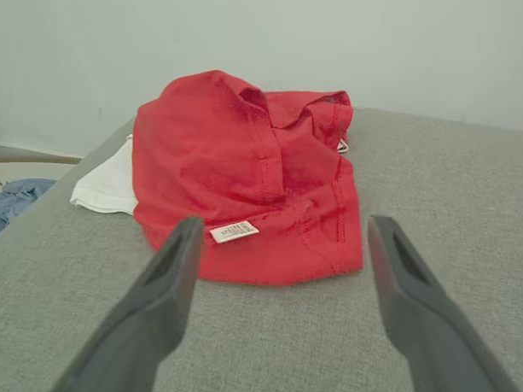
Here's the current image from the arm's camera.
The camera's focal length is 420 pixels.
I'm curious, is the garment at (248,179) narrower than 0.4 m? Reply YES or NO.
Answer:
YES
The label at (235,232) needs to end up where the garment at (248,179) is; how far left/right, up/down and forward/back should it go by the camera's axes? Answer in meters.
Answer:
0.006 right, then 0.035 up, then 0.039 forward
